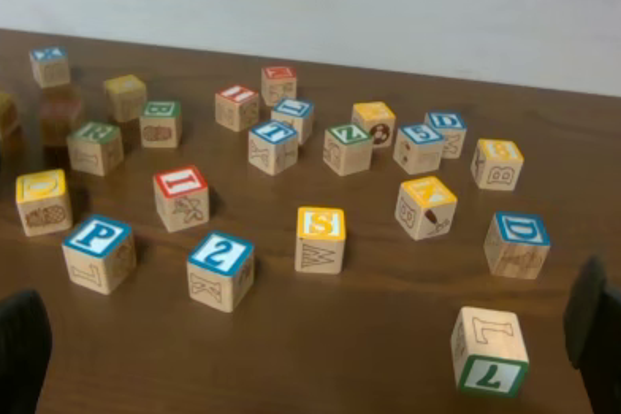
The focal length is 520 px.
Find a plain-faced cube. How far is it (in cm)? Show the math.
Pixel: (487, 340)
Opposite edges: (490, 310), (490, 394)
Size in the image = 394 - 310 = 84 px
Real size ≈ 4.2 cm
Distance = focal length × real size / size in the image = 520 × 4.2 / 84 = 26.0 cm
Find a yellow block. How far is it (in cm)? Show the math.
Pixel: (43, 184)
Opposite edges: (18, 189), (64, 182)
Size in the image = √((64 - 18)² + (189 - 182)²) = 47 px
Real size ≈ 2.9 cm
Distance = focal length × real size / size in the image = 520 × 2.9 / 47 = 32.1 cm
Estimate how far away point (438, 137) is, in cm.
42.9
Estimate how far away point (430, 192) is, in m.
0.36
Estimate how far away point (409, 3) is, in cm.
57.6
